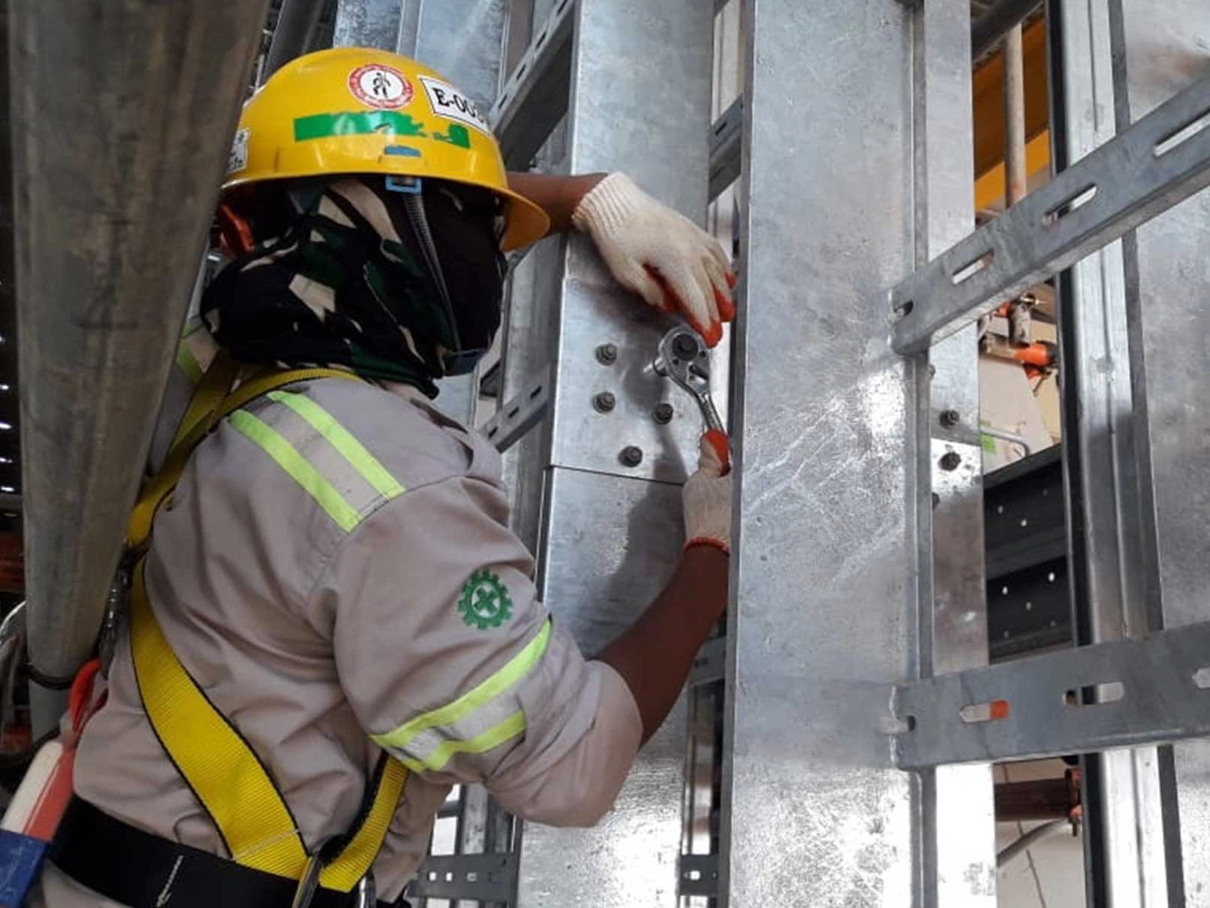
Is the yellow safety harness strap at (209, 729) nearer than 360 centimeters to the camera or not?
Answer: yes
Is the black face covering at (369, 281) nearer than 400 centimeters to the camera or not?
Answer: yes
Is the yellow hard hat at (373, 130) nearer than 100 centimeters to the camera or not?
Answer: no
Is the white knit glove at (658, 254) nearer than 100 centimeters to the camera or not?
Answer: no
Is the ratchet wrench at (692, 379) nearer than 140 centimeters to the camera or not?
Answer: no
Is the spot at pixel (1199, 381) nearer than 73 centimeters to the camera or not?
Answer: no
